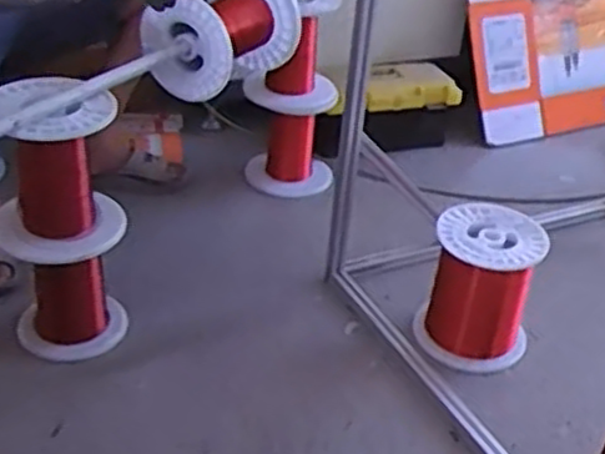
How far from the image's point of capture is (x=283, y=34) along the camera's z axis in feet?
5.285

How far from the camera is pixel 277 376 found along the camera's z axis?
143.8 centimetres

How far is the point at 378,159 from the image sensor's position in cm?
203.2

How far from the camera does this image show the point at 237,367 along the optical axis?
4.753 feet

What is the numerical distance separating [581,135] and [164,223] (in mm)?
1214

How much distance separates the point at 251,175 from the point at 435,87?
55.0 centimetres

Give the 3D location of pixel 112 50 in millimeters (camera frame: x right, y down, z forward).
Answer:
(-416, -387, 1852)

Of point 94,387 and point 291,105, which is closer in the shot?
point 94,387

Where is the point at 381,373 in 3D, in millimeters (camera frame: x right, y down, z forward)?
(139, 260, 1488)

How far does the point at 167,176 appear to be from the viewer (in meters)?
1.927

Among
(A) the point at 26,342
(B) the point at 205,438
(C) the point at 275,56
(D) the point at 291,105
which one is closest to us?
(B) the point at 205,438

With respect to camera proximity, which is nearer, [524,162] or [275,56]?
[275,56]

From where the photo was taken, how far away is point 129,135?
2.111 metres

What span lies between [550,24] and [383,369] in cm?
126.7

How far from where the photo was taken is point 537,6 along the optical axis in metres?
2.278

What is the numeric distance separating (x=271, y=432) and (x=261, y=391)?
3.58 inches

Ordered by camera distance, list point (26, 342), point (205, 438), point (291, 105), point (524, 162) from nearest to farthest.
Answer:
1. point (205, 438)
2. point (26, 342)
3. point (291, 105)
4. point (524, 162)

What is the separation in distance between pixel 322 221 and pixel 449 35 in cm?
85.9

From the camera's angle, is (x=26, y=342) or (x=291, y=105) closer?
(x=26, y=342)

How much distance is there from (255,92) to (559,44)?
955 millimetres

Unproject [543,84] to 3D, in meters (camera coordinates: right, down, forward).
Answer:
(0.665, -0.395, 2.316)

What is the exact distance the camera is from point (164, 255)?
172.0 centimetres

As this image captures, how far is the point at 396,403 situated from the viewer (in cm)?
142.2
